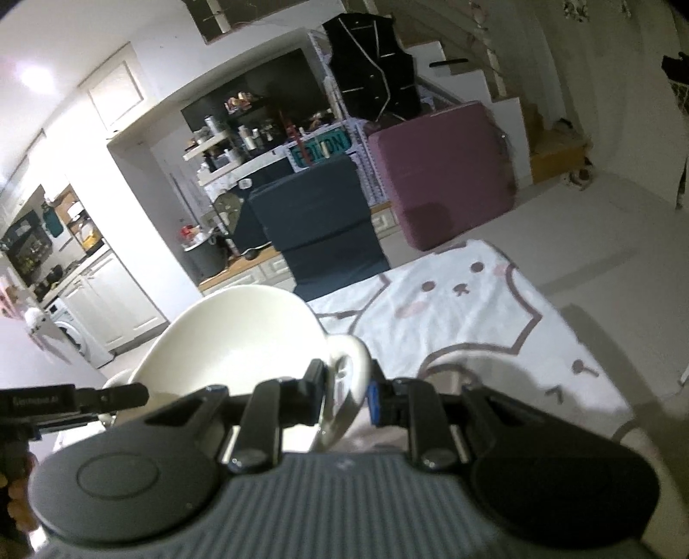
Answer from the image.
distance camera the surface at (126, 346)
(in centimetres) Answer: Looks like 247.8 centimetres.
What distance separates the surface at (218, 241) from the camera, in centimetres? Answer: That's 218.8 centimetres.
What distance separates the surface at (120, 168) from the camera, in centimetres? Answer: I'd say 161.1 centimetres.
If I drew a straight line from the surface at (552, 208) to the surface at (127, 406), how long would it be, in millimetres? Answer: Best guess: 2259 millimetres.
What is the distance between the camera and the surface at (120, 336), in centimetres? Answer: 238.9 centimetres, roughly.
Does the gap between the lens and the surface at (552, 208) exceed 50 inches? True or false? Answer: true
